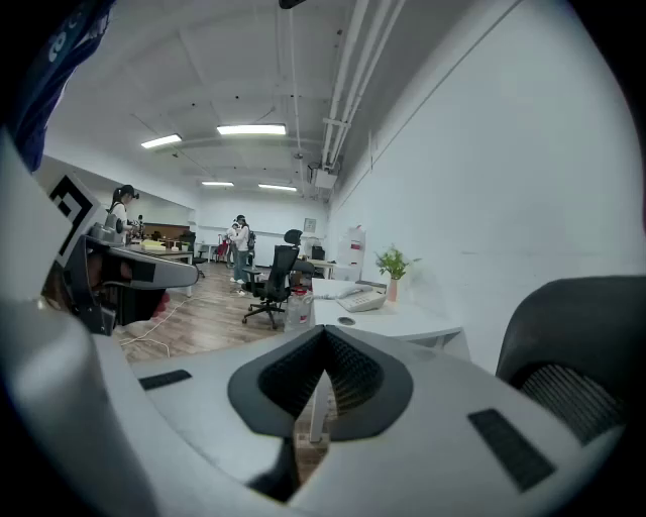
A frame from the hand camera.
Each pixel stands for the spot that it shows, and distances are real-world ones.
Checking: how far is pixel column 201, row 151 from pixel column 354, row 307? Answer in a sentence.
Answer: The distance is about 212.0 inches.
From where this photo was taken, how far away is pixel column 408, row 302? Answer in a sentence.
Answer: That's 31.9 inches.
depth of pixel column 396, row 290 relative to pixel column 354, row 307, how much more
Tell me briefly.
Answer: 7.8 inches behind.
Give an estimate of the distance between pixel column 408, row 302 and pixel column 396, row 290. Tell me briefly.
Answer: 4.3 inches or so.
